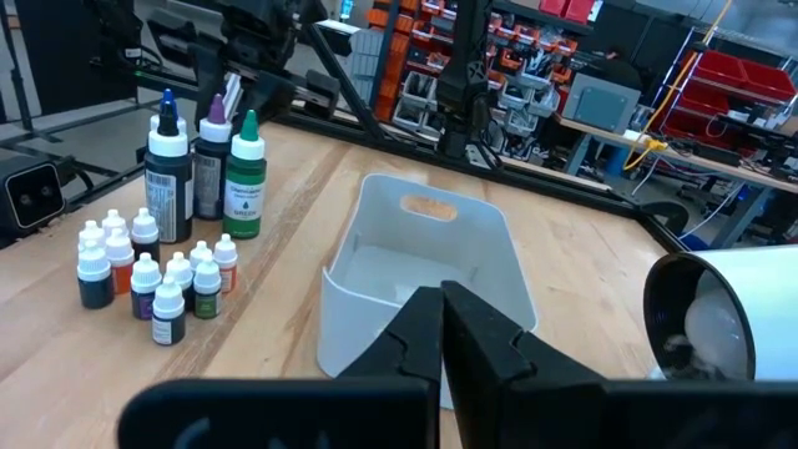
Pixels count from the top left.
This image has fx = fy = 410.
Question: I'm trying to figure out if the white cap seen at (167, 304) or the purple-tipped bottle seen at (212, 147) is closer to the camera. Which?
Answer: The white cap is in front.

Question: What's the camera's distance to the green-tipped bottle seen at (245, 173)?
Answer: Estimated at 35.8 cm.

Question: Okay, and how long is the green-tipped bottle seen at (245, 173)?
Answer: Around 11.9 cm long.

